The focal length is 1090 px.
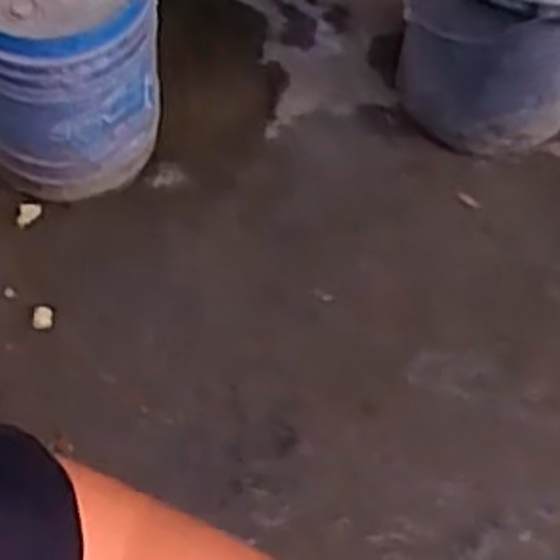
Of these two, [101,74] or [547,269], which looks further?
[547,269]

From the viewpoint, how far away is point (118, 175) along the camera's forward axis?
1625 mm

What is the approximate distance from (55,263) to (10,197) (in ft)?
0.512

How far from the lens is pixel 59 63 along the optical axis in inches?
53.49

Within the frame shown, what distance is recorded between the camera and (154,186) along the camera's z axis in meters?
1.687

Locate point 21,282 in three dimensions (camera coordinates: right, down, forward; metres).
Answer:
(-0.379, 0.004, 1.578)

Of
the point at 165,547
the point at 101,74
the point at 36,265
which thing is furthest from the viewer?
the point at 36,265

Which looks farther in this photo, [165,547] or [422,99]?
[422,99]

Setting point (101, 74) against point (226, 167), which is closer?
point (101, 74)

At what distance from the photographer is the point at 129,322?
1531mm

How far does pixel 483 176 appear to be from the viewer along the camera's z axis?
1781mm

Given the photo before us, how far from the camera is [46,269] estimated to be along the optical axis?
5.196ft

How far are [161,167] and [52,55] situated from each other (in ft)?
1.253

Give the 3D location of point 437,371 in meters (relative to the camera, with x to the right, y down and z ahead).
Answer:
(0.220, 0.130, 1.566)

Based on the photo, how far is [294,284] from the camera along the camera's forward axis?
1611 mm

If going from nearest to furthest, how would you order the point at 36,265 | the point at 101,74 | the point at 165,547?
the point at 165,547, the point at 101,74, the point at 36,265

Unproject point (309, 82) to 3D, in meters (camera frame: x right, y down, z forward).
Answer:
(0.045, -0.320, 1.809)

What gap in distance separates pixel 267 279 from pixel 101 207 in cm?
28.2

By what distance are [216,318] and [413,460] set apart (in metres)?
0.348

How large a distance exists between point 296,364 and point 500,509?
1.087ft

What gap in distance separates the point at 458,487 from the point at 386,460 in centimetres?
9.4

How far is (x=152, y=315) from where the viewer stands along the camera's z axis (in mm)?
1549

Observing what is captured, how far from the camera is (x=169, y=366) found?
4.923 feet
